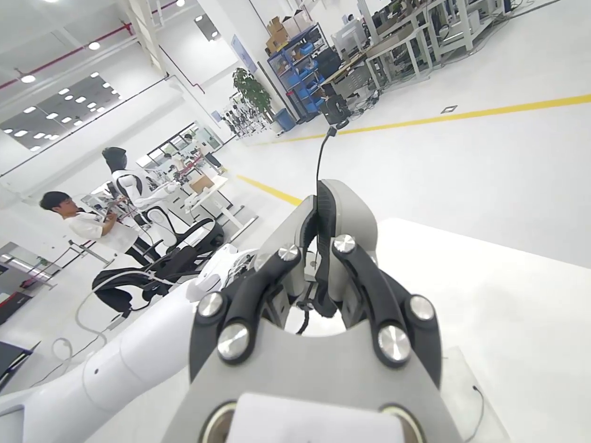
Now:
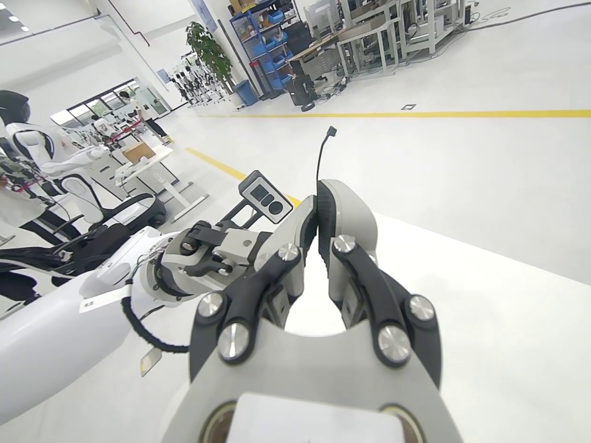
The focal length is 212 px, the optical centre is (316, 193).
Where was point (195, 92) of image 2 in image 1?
[241, 125]
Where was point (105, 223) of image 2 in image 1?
[178, 246]
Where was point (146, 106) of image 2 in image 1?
[204, 144]
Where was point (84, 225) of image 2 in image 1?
[163, 248]
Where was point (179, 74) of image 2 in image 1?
[228, 113]
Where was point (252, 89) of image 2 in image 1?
[290, 116]
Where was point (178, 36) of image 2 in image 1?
[226, 81]
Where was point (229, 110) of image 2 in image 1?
[270, 137]
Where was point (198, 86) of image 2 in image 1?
[243, 120]
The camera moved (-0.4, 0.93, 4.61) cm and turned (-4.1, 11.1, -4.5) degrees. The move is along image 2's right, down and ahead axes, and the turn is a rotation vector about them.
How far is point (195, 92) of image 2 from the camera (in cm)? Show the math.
Match in image 1: (241, 125)
Lens distortion: small
Without the rotation = (241, 125) rotated by (4.1, -11.1, 4.5) degrees = (195, 92)
Disparity in x = 195 - 195 = 0 px, too small to triangulate
Estimated depth ≈ 610.6 cm
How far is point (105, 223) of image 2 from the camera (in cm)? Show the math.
Match in image 1: (178, 246)
Lens distortion: small
Without the rotation = (178, 246) rotated by (4.1, -11.1, 4.5) degrees = (109, 223)
Disparity in x = 109 - 105 = 4 px, too small to triangulate
Estimated depth ≈ 215.8 cm
